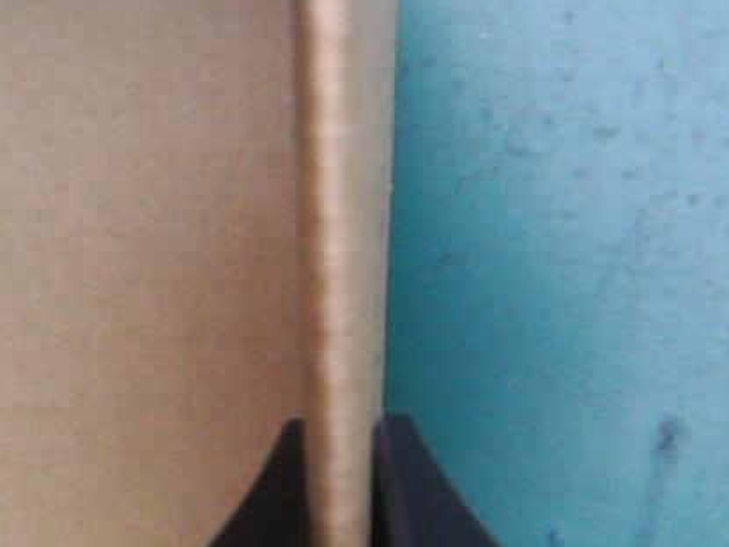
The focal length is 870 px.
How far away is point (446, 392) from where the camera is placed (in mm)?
223

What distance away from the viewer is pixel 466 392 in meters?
0.222

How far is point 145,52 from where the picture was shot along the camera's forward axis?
16.4 cm

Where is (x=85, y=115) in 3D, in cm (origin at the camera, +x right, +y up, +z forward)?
(-5.4, 3.0, 16.7)

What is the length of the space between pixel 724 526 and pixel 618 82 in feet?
0.364

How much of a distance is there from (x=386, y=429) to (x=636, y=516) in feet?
0.434

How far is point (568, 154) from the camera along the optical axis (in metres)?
0.211

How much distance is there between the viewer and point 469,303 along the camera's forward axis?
0.719 ft

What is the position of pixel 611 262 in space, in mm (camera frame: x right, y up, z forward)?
(60, 3, 214)

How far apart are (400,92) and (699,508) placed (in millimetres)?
125

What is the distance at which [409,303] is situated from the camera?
0.221 m

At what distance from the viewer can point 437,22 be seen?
21.0 cm

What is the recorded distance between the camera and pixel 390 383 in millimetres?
224

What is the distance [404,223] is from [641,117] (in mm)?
61

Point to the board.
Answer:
(349, 223)
